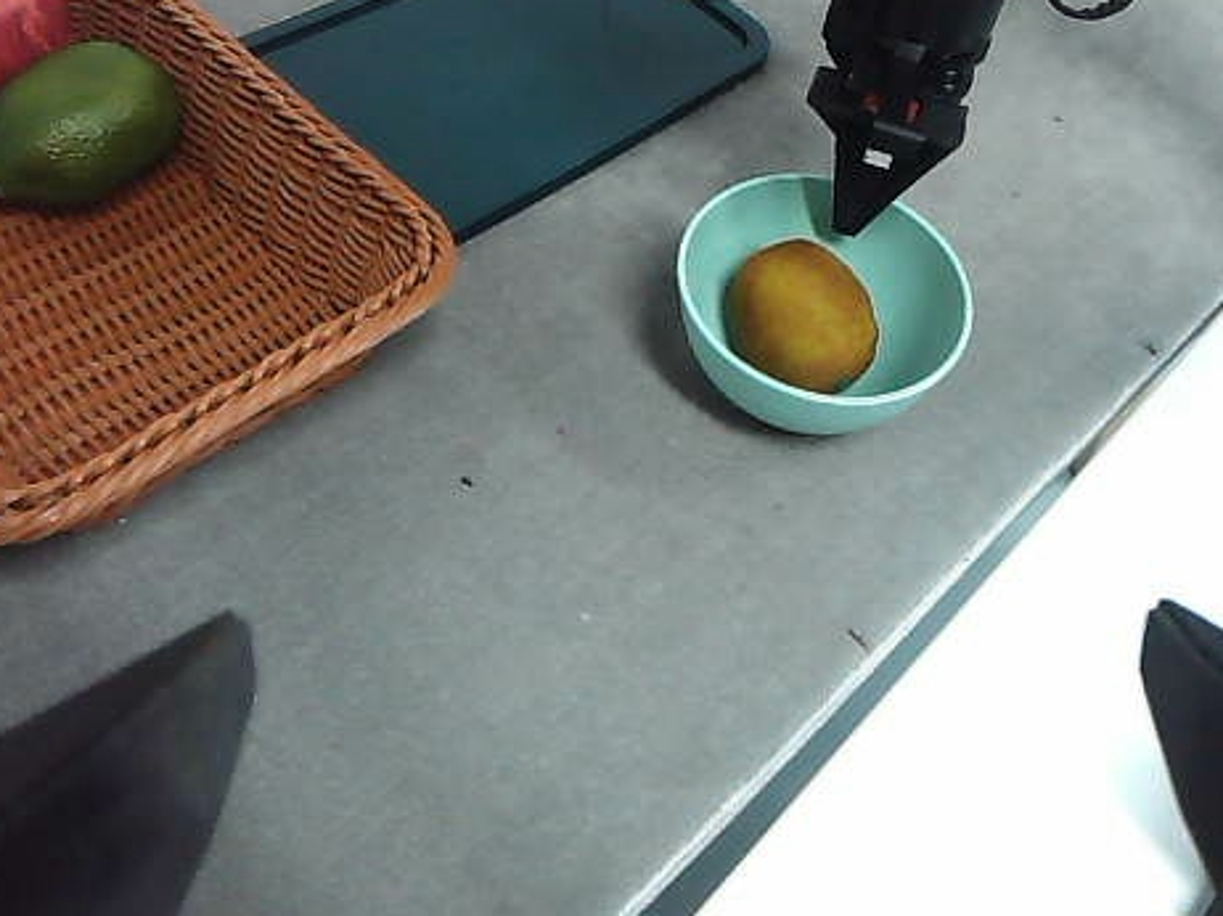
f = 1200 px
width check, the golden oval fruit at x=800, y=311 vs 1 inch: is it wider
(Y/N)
Y
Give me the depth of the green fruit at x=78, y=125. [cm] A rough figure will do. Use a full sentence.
The camera sees the green fruit at x=78, y=125 at a depth of 46 centimeters.
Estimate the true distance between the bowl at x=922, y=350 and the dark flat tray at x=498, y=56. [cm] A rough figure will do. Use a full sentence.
The dark flat tray at x=498, y=56 lies at a distance from the bowl at x=922, y=350 of about 28 centimeters.
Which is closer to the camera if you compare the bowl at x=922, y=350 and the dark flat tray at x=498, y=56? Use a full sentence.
Looking at the bowl at x=922, y=350 and the dark flat tray at x=498, y=56, what sits nearer the lens is the bowl.
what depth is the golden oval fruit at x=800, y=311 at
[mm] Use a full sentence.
From the lens, the golden oval fruit at x=800, y=311 is about 483 millimeters away.
